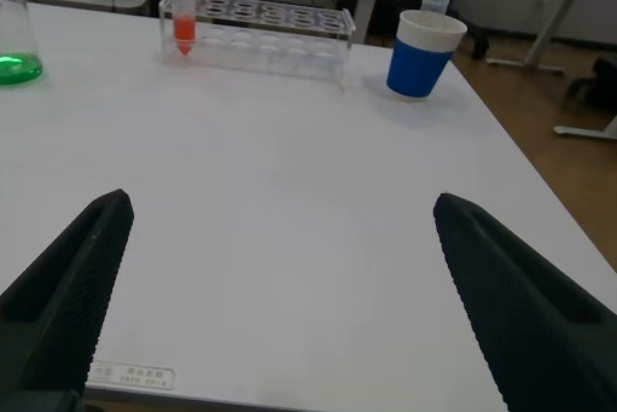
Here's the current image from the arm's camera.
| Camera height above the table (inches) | 8.8 |
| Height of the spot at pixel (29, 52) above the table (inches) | 1.2 |
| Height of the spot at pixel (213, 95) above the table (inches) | 0.0 |
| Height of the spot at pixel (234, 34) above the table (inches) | 1.3 |
